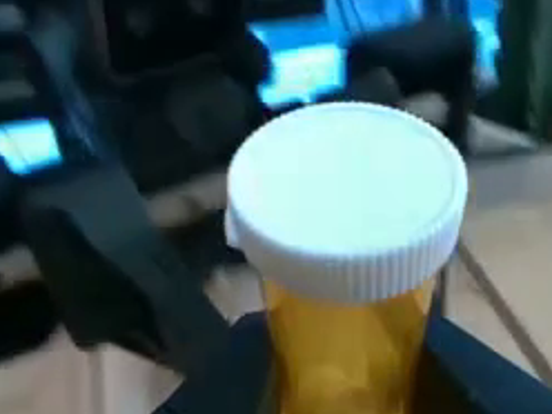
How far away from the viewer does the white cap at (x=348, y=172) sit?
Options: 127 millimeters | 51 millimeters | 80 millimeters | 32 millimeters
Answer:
80 millimeters
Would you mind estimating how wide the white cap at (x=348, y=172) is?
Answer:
26 millimeters
